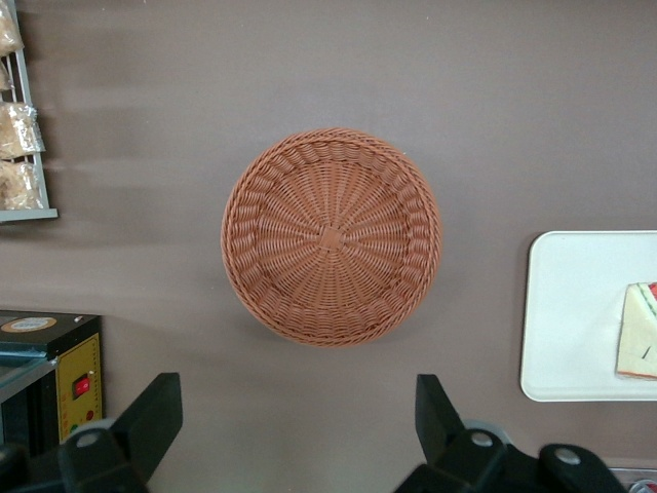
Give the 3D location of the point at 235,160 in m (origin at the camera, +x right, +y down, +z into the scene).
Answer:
(-0.137, -0.130, 0.569)

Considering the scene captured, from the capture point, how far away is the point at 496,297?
1.958 ft

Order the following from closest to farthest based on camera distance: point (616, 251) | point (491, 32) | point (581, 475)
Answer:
point (581, 475), point (491, 32), point (616, 251)

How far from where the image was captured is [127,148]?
1.861 feet

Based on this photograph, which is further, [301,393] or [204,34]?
[301,393]

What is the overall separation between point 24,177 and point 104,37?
0.725 ft

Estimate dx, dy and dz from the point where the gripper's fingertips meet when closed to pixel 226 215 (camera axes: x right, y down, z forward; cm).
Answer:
(-12.6, -10.1, 36.1)

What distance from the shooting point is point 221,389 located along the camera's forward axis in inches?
24.46

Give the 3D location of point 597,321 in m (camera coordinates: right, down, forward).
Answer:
(0.404, 0.106, 0.599)

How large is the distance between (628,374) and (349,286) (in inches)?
17.92

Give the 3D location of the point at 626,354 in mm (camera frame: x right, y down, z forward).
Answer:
(452, 158, 606)

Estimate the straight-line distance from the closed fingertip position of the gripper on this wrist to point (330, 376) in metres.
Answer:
0.475

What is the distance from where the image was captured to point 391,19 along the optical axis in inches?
21.22

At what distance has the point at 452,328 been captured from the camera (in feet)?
1.983

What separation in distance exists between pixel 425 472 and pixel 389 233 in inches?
19.48

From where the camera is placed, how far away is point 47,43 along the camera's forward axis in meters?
0.546

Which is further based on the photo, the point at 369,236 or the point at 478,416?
the point at 478,416

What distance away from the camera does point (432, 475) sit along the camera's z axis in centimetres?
8.4

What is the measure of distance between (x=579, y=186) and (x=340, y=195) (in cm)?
34.6

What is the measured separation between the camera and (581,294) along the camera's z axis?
1.942ft

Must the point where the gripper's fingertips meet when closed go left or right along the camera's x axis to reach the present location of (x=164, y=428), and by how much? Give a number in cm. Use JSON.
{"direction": "left", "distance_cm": 4.4}

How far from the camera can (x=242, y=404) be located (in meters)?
0.625

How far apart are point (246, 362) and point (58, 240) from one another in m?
0.334

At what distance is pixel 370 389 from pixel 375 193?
0.303 m

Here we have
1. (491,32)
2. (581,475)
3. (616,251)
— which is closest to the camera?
(581,475)

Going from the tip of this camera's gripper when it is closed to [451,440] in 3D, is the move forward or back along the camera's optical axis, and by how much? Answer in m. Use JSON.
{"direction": "back", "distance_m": 0.053}
